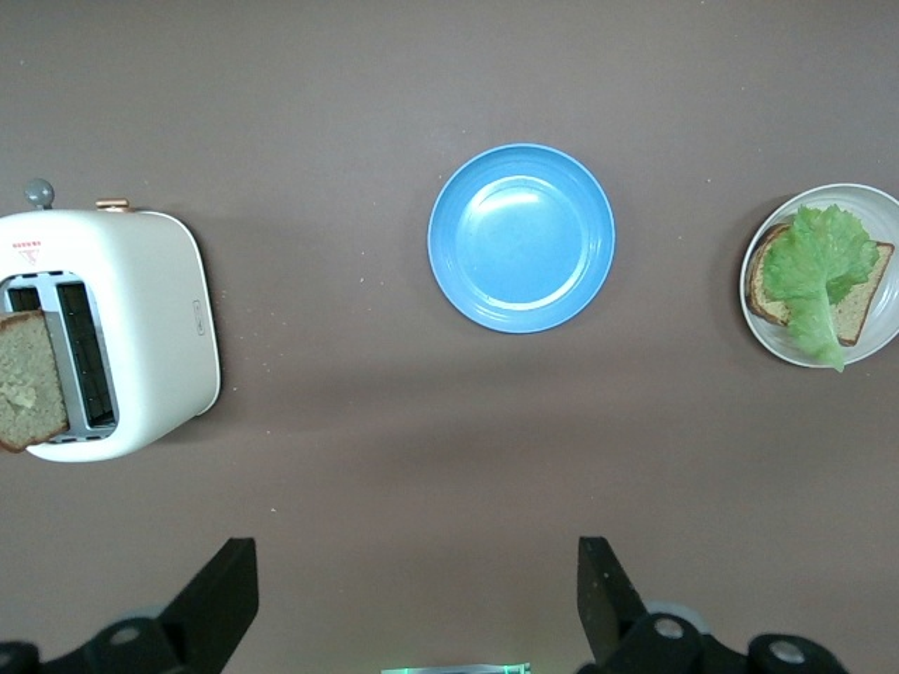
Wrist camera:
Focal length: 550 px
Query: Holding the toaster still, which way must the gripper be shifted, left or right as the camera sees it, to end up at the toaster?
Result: Left.
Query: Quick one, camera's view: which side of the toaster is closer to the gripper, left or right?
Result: Right.
